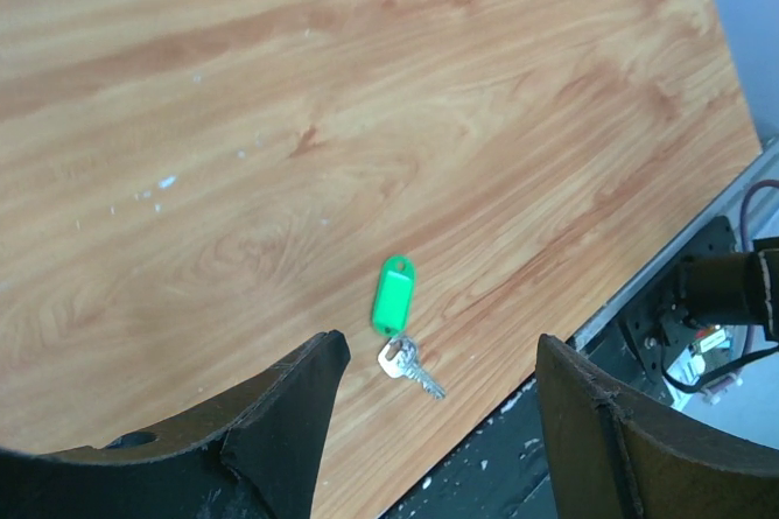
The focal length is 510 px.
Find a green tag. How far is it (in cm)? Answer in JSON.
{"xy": [394, 294], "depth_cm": 29.6}
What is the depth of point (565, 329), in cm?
38.0
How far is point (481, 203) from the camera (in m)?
0.341
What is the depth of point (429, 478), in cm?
30.5
